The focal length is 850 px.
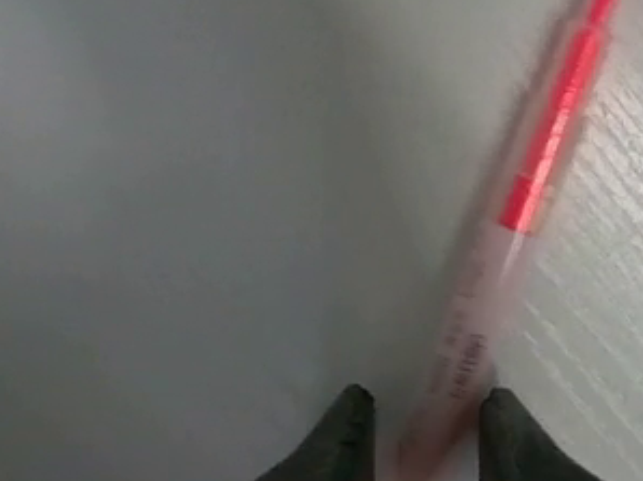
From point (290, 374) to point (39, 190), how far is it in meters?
0.052

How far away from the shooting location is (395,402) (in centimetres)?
14.8

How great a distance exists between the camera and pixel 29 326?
15.5 cm

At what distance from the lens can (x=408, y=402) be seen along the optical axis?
0.486 feet

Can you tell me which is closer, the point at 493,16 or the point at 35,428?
the point at 493,16

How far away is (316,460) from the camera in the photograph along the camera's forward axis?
0.107 meters

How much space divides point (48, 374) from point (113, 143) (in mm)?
43

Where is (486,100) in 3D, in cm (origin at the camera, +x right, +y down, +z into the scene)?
(2.7, -2.3, 13.7)

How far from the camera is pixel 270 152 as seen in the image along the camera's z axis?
0.472 ft

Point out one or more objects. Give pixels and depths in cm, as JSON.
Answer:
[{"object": "red pen", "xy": [546, 143], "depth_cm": 13.7}]

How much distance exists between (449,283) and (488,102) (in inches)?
1.22

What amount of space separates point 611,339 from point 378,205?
0.152ft

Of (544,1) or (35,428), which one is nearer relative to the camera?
(544,1)

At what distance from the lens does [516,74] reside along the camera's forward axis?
13.6 cm

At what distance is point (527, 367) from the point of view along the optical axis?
0.144 meters

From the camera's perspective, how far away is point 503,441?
113 mm

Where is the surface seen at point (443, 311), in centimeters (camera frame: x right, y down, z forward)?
(2.1, 1.2, 14.4)
